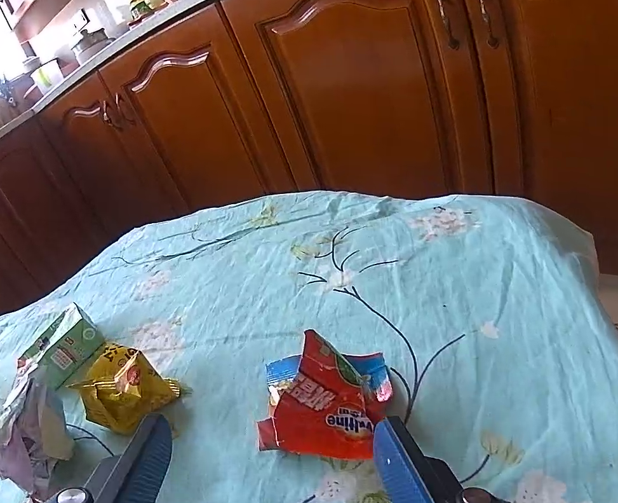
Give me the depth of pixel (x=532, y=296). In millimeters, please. 204
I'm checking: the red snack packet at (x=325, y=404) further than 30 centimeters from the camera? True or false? false
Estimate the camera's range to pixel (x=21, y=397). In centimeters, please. 18.2
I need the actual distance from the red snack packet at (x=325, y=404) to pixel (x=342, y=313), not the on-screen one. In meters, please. 0.094
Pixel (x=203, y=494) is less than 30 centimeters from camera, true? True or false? true
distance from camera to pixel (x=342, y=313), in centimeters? 24.4
